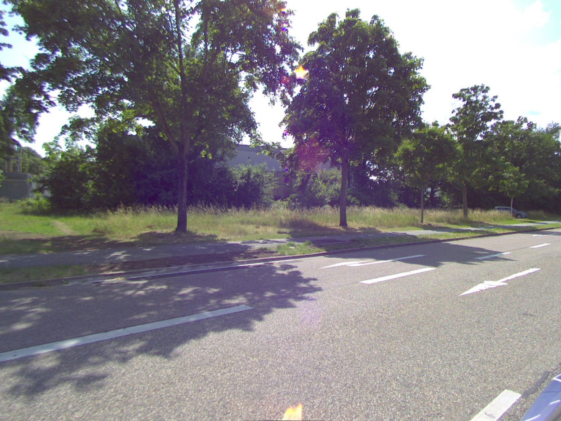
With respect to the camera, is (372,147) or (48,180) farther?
(48,180)

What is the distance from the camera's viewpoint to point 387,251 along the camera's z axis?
12.5m

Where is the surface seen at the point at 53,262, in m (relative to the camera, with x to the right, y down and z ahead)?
(-5.43, 1.20, 8.40)

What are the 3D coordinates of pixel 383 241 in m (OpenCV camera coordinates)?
(4.24, 1.23, 14.35)

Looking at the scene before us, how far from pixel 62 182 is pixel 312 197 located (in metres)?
23.2

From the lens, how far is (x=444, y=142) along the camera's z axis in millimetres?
26657

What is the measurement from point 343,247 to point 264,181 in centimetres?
2461

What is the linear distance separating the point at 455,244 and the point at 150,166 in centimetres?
2216

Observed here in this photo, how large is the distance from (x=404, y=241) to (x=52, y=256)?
12.7 metres

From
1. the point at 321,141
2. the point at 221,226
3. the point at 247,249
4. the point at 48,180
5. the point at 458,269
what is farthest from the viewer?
the point at 48,180

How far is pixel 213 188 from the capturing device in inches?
1291

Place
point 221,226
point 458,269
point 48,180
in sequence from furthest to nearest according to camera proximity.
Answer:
point 48,180, point 221,226, point 458,269

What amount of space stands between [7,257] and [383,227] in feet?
61.2

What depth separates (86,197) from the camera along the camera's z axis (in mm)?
28425

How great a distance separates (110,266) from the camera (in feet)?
27.4

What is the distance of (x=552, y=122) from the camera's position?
63.1 meters

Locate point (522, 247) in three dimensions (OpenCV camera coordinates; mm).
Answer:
(10202, 1491, 14541)

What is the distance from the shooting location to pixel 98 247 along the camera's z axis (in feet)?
36.0

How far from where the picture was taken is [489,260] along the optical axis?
34.2 ft

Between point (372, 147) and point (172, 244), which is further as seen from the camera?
point (372, 147)

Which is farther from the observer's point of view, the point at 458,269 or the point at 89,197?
the point at 89,197

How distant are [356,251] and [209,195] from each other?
2234cm

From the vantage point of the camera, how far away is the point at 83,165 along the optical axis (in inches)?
1116
